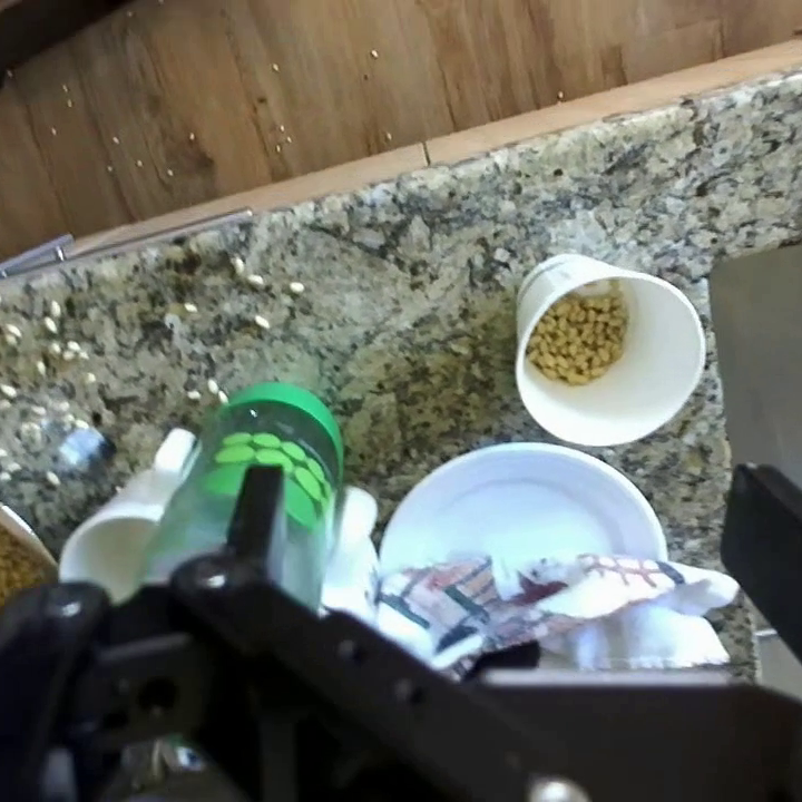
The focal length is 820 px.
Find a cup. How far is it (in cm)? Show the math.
Pixel: (603, 413)
Edge pixels: (577, 443), (629, 269)
Span in the image = sqrt((629 - 577)**2 + (443 - 269)**2) = 182 px
Real span ~ 10.7 cm
Distance = focal length * real span / span in the image = 820 * 10.7 / 182 = 48.2 cm
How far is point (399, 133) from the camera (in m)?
1.29
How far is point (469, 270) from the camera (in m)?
0.48
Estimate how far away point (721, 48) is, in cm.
122.4
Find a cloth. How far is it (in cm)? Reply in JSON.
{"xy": [607, 608], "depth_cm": 50.8}
